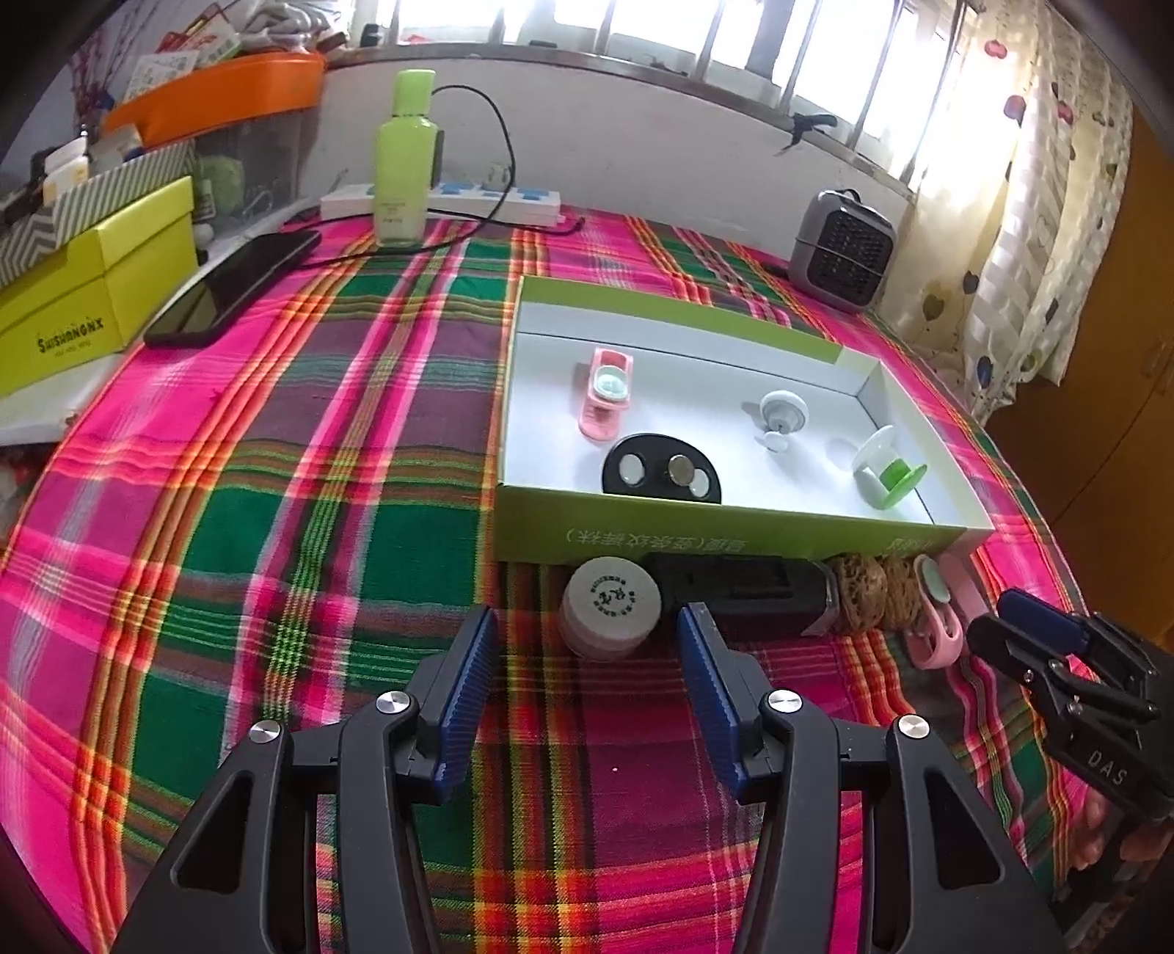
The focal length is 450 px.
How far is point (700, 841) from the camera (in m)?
0.095
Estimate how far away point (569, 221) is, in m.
0.418
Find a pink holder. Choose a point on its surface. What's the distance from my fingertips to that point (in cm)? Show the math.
Where the fingertips would meet: at (585, 616), depth ≈ 13.1 cm
Pink holder: at (609, 379), depth ≈ 18.2 cm
Forward = object depth - fingertip depth = 18.2 - 13.1 = 5.1 cm
Right of the fingertips ≈ 1.0 cm
Down from the fingertips ≈ -8.4 cm
Distance = sqrt(forward^2 + right^2 + down^2) = sqrt(5.1^2 + 1.0^2 + (-8.4)^2) = 9.9 cm
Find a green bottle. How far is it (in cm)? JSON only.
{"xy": [405, 140], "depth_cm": 23.9}
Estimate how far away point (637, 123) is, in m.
0.451
